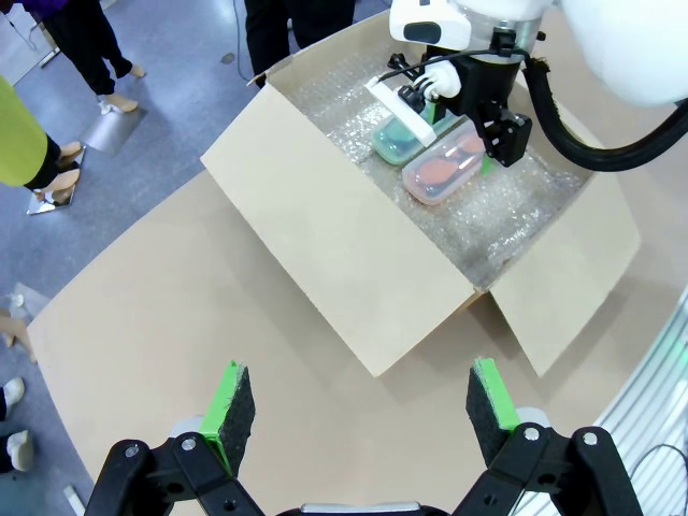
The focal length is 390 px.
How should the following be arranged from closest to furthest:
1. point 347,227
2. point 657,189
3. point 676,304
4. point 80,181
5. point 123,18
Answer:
point 347,227, point 676,304, point 657,189, point 80,181, point 123,18

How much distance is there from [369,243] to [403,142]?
18.4 centimetres

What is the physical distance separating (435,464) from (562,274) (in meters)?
0.250

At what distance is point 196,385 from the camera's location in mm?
427

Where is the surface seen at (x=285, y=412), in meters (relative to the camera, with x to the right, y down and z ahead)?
(-0.066, 0.167, 0.415)

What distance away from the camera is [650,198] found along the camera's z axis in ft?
1.585

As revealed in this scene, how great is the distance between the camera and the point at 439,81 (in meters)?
0.314

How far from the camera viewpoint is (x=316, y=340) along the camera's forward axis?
17.32 inches

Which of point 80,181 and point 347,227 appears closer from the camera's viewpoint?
point 347,227

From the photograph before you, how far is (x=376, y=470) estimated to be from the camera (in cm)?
39.1

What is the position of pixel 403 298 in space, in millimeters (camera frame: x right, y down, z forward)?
(57, 32, 364)

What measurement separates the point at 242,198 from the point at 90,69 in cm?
156.8

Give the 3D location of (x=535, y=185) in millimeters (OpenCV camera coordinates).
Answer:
(263, -107, 482)

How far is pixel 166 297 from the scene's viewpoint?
462 millimetres

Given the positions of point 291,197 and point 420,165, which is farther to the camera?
point 420,165

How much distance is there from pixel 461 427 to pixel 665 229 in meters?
0.453

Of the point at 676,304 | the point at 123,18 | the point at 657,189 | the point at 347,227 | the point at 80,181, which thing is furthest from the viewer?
the point at 123,18

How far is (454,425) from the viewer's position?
40.2 centimetres

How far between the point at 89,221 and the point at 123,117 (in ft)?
1.978

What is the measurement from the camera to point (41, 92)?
188.8cm

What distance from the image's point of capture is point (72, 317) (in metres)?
0.457

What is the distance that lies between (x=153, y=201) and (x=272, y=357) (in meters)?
1.395

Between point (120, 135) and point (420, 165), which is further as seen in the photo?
point (120, 135)
